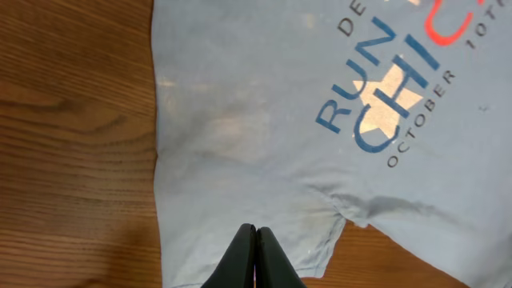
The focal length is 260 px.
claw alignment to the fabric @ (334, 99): right: 74 mm / up: 2 mm
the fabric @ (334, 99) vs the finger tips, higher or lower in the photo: higher
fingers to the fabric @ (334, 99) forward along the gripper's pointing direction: 170 mm
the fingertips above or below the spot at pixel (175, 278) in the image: above
